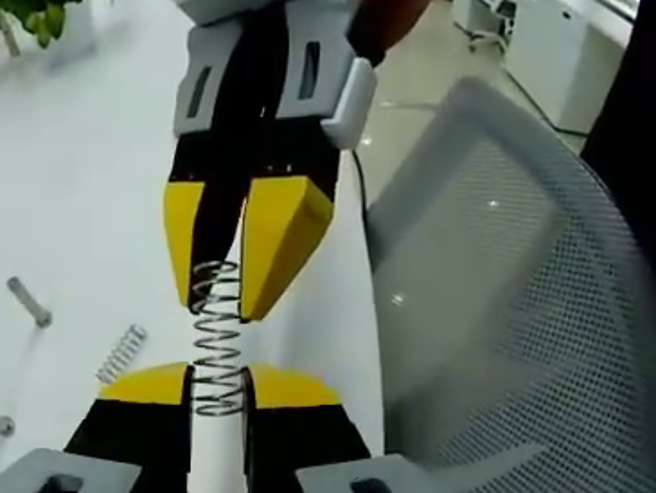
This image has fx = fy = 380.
From where this photo was taken, how far away is the surface at [478, 72]? Use a full sentence.
Along the camera's viewing axis, the surface at [478, 72] is 2.45 m out.
I want to know how far the surface at [477, 49] is from the camera. Tell me briefly.
The scene depth at the surface at [477, 49] is 2.78 m.
Estimate the distance between the camera and the surface at [453, 299]. Use a full sentence.
From the viewpoint of this photo, the surface at [453, 299] is 0.30 m away.
For this image, determine the depth of the surface at [168, 396]. Use a full sentence.
The surface at [168, 396] appears at a camera distance of 0.08 m.
How far does the camera sit from the surface at [58, 430]? Use a full sentence.
Measured from the camera, the surface at [58, 430] is 0.20 m away.
I'm trying to figure out if the surface at [414, 47] or the surface at [430, 99] is closer to the camera. Which? Use a full sentence.
Of the two, the surface at [414, 47] and the surface at [430, 99], the one nearest the camera is the surface at [430, 99].
what is distance between the surface at [453, 299] and the surface at [58, 430]
Use a full sentence.
Measured in 3D, the distance from the surface at [453, 299] to the surface at [58, 430] is 0.31 m.
